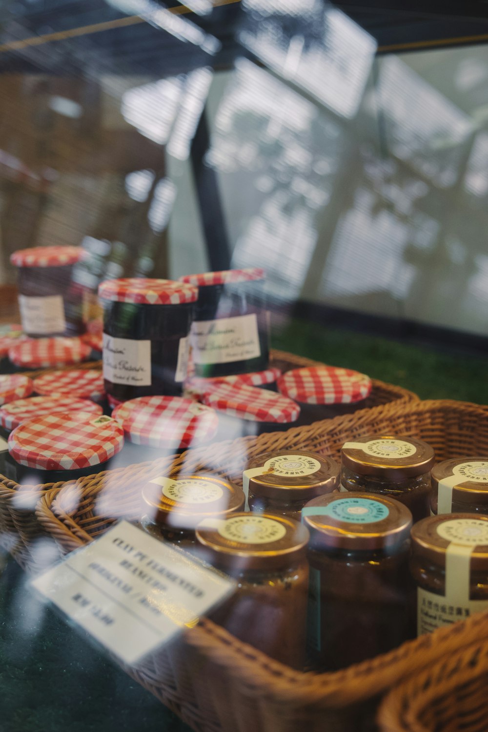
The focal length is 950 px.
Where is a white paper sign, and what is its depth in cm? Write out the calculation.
Pixel: (133, 590)
Opposite edges: (32, 584), (226, 596)
Size in the image = √((226 − 32)² + (596 − 584)²) = 194 px
Actual size ≈ 10.4 cm
Distance from the camera = focal length × actual size ÷ size in the image = 950 × 10.4 ÷ 194 = 50.9 cm
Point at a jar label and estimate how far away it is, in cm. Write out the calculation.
Pixel: (225, 339)
Opposite edges: (191, 345), (258, 335)
Size in the image = √((258 − 191)² + (345 − 335)²) = 68 px
Actual size ≈ 6.1 cm
Distance from the camera = focal length × actual size ÷ size in the image = 950 × 6.1 ÷ 68 = 85.2 cm
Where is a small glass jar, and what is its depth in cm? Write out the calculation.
Pixel: (357, 578)
Opposite edges: (350, 664), (361, 493)
Size in the image = √((361 − 350)² + (664 − 493)²) = 171 px
Actual size ≈ 9.9 cm
Distance from the camera = focal length × actual size ÷ size in the image = 950 × 9.9 ÷ 171 = 55.0 cm
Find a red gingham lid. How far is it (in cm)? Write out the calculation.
Pixel: (65, 441)
Opposite edges: (8, 445), (122, 436)
Size in the image = √((122 − 8)² + (445 − 436)²) = 114 px
Actual size ≈ 8.4 cm
Distance from the camera = focal length × actual size ÷ size in the image = 950 × 8.4 ÷ 114 = 70.0 cm
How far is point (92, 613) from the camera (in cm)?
50.3
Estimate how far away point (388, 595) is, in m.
0.55
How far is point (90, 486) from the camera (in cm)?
63.0
